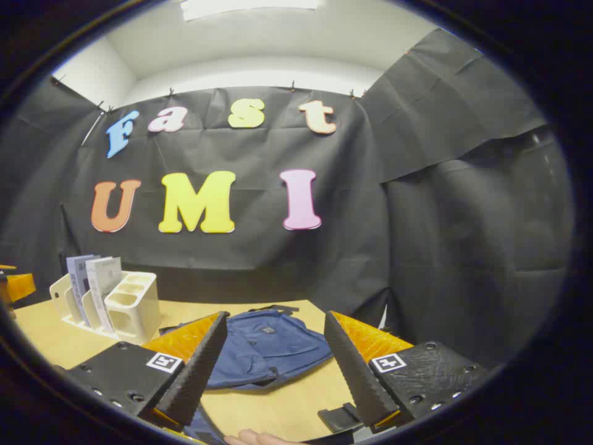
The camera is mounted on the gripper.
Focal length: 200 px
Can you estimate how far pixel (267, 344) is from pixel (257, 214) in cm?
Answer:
Roughly 63.7 cm.
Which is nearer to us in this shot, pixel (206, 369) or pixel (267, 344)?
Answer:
Pixel (206, 369).
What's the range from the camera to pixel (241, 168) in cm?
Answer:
Roughly 91.2 cm.
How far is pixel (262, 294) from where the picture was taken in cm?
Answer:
Roughly 85.8 cm.
